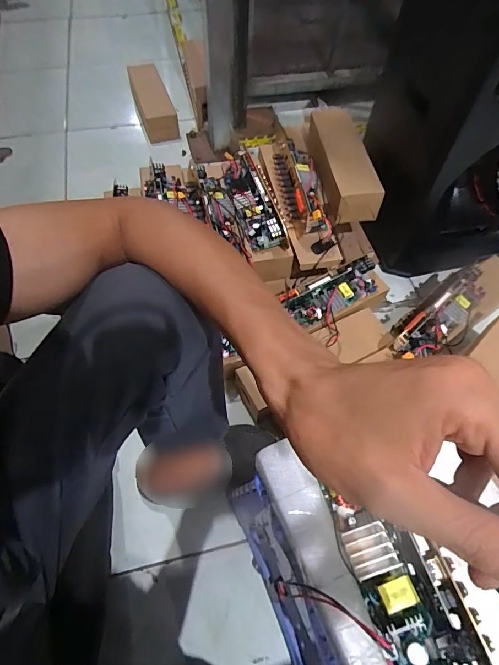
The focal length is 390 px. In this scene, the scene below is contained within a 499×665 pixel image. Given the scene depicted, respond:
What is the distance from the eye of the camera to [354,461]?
154 mm

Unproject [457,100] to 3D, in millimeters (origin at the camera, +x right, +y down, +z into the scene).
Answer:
(400, -446, 744)

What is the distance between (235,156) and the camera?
861 millimetres

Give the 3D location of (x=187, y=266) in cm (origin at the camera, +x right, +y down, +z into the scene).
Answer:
(-4.5, -4.7, 27.8)

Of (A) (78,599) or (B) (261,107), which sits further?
(B) (261,107)

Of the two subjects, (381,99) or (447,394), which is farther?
(381,99)

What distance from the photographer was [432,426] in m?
0.138

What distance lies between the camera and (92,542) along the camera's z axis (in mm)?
620

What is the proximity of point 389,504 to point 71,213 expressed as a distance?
28.9 centimetres

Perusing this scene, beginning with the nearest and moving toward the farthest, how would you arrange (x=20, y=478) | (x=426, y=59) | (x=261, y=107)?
(x=20, y=478) < (x=426, y=59) < (x=261, y=107)

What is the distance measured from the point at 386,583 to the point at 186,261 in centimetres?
30.8

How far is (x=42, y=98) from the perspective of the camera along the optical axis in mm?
1206

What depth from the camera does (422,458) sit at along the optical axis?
147 millimetres

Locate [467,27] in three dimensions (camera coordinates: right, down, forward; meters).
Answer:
(0.389, -0.542, 0.690)

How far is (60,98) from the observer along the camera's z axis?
1200 mm

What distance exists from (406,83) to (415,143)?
0.375 feet

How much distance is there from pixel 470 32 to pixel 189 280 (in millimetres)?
782

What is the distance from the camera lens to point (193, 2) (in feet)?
5.043

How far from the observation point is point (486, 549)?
0.432 feet

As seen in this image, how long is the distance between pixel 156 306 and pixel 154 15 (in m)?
1.649

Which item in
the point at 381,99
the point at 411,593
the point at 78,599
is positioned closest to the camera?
the point at 411,593

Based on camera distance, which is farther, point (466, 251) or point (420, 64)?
point (466, 251)

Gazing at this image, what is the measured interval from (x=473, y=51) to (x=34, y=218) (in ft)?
2.699
